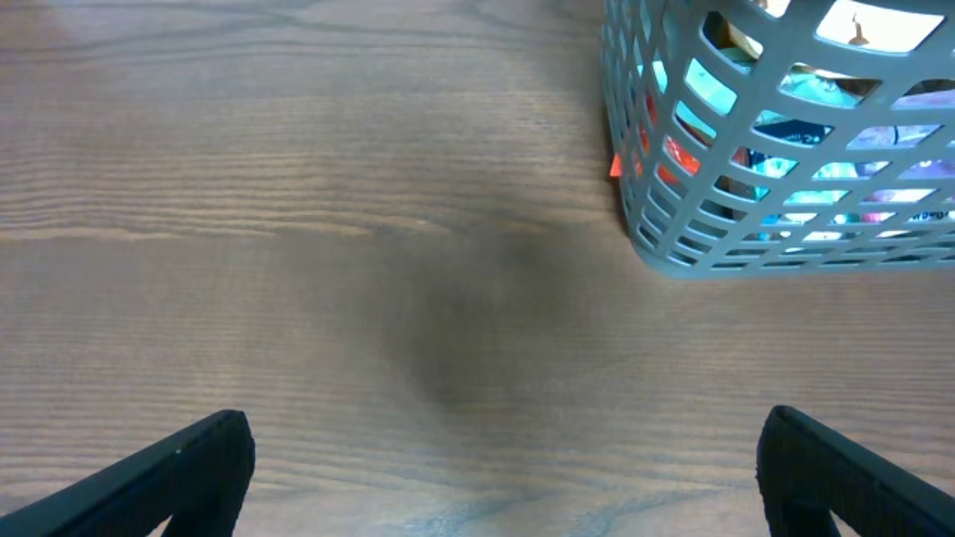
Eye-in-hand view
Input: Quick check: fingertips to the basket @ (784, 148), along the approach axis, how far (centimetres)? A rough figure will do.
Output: Approx. 11 centimetres.
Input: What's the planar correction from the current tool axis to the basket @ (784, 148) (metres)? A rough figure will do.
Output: It's 0.11 metres to the right and 0.03 metres up in the gripper's frame.
